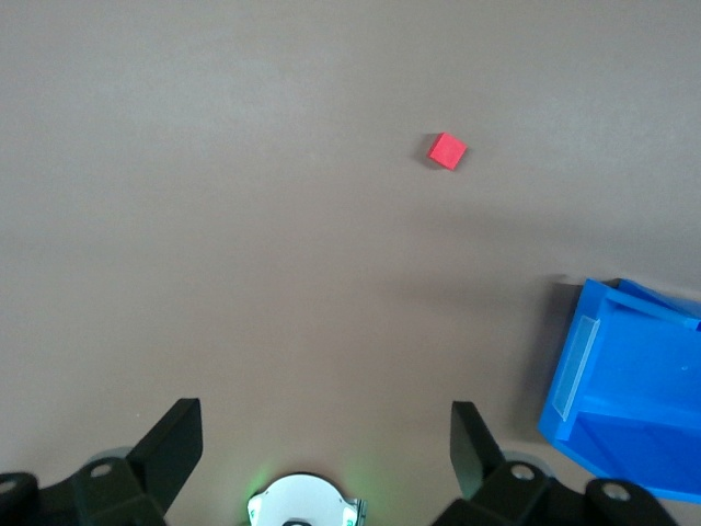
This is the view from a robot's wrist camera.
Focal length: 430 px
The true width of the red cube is four centimetres.
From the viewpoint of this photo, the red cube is fifty-four centimetres away.
